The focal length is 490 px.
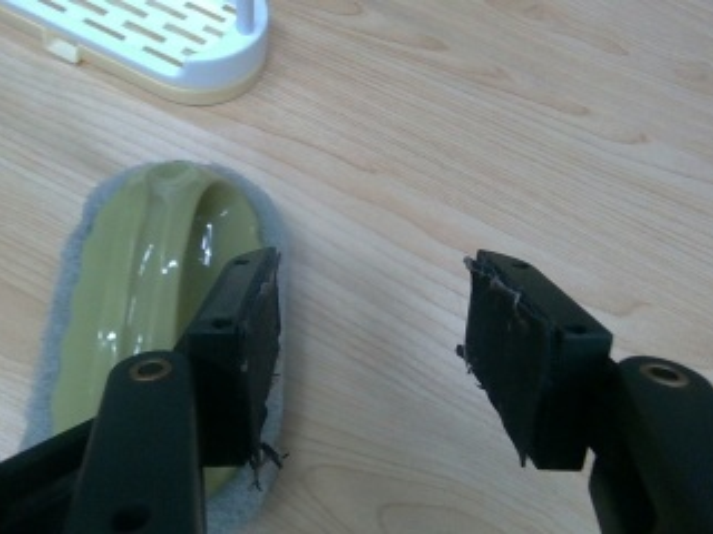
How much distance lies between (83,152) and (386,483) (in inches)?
7.20

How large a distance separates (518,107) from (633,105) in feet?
0.23

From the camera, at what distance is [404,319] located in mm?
200

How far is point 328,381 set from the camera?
0.18 metres

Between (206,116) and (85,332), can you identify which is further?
(206,116)

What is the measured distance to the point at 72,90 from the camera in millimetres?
211

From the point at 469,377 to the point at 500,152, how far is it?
0.12m

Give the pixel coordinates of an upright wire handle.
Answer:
[246, 14]

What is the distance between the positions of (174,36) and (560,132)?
0.20m

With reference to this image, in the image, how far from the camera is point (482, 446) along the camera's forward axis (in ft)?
0.61

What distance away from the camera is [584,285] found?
0.731ft

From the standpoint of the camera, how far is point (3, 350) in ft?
0.54

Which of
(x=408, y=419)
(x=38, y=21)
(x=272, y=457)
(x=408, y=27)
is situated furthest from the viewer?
(x=408, y=27)

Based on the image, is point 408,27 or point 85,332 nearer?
point 85,332

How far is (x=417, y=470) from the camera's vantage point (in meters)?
0.18

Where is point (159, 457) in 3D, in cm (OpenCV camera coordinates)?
(-2.2, 2.2, 5.3)

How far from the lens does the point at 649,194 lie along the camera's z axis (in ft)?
0.82

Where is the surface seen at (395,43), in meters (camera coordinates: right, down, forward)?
(0.021, -0.120, 0.260)
